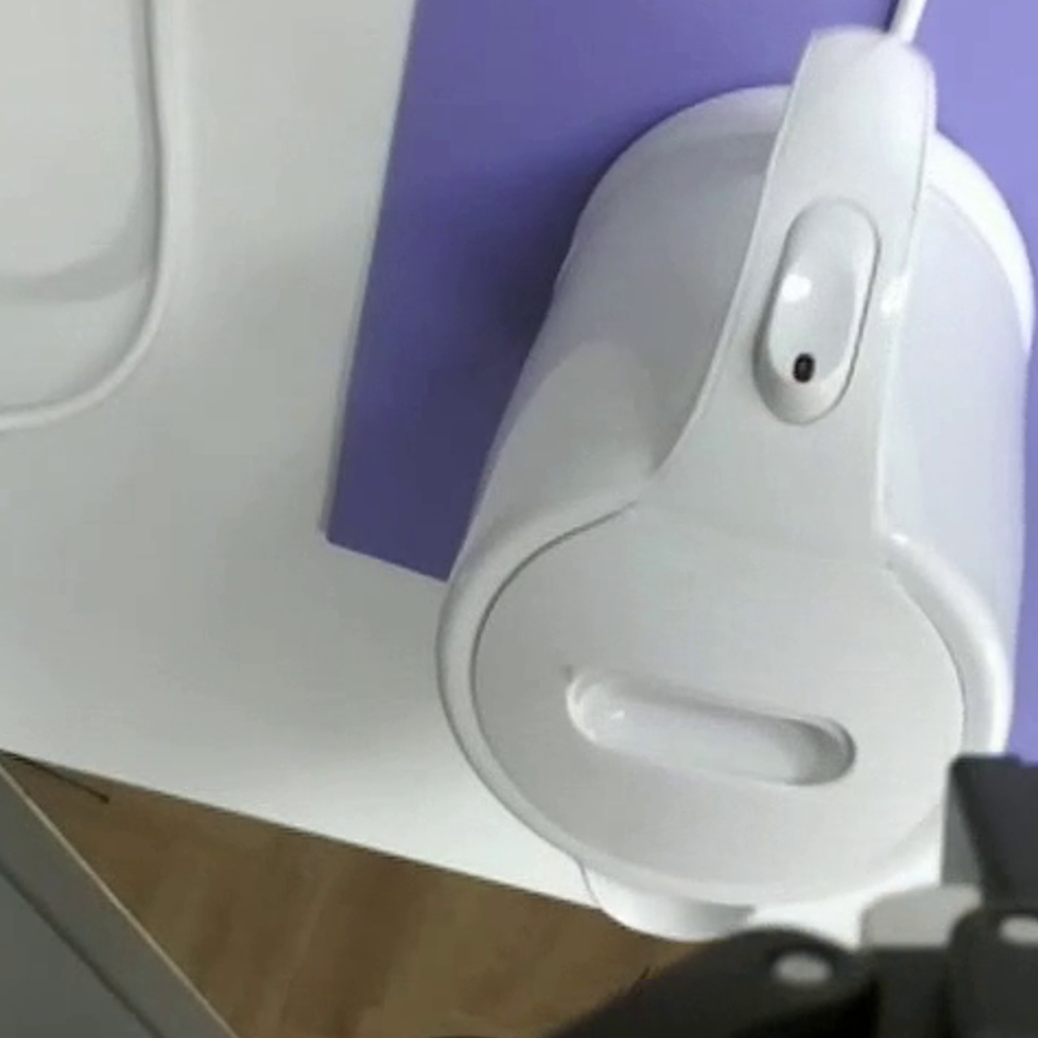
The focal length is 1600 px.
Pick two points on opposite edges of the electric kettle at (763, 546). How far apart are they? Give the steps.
True size ≈ 18.9 cm
Edges: (651, 891), (925, 56)
Size in the image = √((925 − 651)² + (891 − 56)²) = 879 px
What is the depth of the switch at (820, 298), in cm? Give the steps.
True size ≈ 4.0 cm
Edges: (788, 420), (845, 203)
Size in the image = √((845 − 788)² + (420 − 203)²) = 224 px
Distance from the camera = focal length × true size ÷ size in the image = 1600 × 4.0 ÷ 224 = 28.6 cm
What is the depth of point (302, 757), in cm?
62.6
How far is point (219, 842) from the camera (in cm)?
189.5
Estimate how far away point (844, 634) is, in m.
0.318
